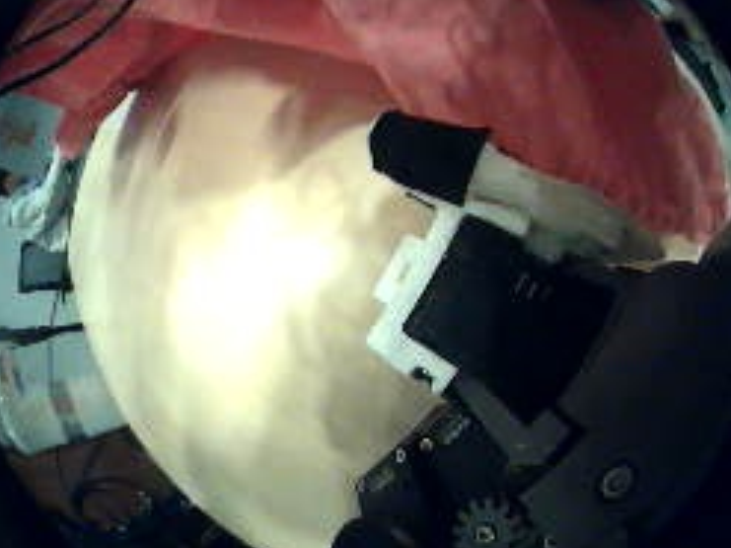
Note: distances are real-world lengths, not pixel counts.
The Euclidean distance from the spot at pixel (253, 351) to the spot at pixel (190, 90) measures 214mm.
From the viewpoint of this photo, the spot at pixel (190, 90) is 115mm away.
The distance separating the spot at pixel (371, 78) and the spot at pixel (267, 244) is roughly 93mm.
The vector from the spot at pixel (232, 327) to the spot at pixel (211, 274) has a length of 31mm.
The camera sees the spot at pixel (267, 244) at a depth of 95mm.
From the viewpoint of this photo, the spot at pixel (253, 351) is 98mm away.
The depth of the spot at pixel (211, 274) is 104mm.
